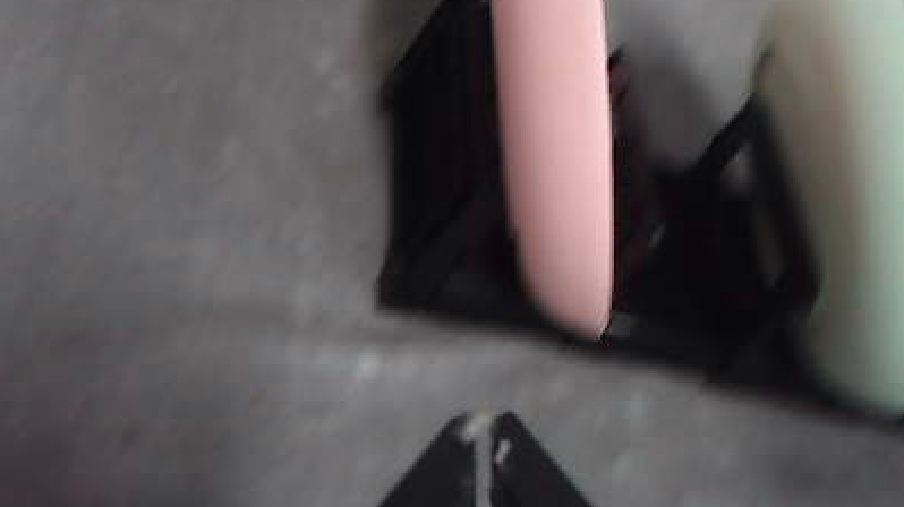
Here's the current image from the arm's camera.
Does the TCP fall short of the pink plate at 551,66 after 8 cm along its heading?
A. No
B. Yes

B

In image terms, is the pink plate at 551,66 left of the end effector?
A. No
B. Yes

A

